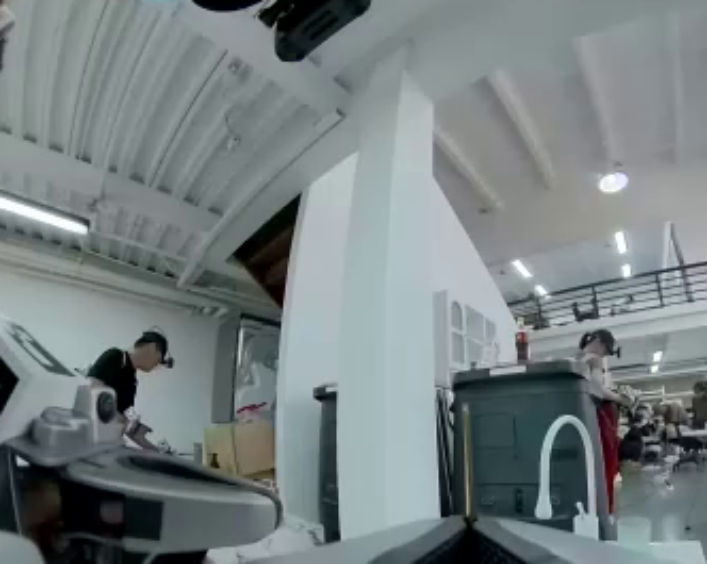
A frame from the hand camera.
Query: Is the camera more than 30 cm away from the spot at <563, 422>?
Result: yep
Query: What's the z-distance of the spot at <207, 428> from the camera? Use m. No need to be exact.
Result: 1.83 m
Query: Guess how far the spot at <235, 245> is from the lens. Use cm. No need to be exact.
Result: 304 cm
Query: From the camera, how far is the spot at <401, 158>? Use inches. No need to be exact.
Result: 48 in
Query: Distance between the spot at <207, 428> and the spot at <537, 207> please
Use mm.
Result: 6312 mm
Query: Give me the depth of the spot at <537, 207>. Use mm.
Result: 5714 mm
